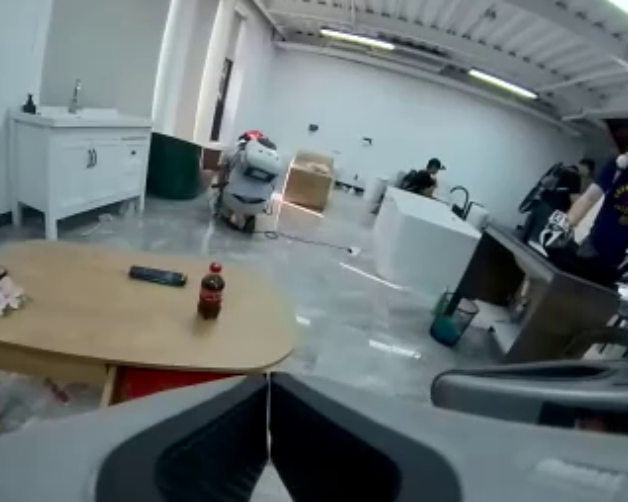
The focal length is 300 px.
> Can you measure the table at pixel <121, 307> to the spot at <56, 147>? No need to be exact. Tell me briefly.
The estimated distance from the spot at <56, 147> to the table at pixel <121, 307> is 4 feet.
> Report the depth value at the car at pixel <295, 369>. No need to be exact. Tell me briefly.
I don't see the car anywhere in the frame.
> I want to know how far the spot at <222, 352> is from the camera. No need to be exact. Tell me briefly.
The range from the camera to the spot at <222, 352> is 2 feet.
